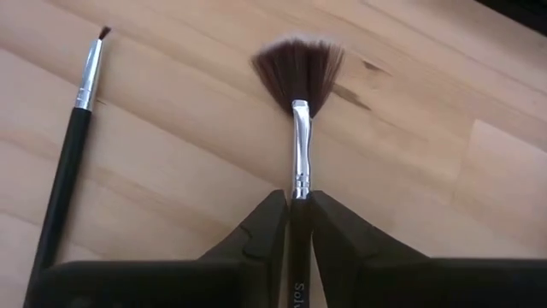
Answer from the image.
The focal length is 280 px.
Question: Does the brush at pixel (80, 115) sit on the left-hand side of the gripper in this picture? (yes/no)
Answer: yes

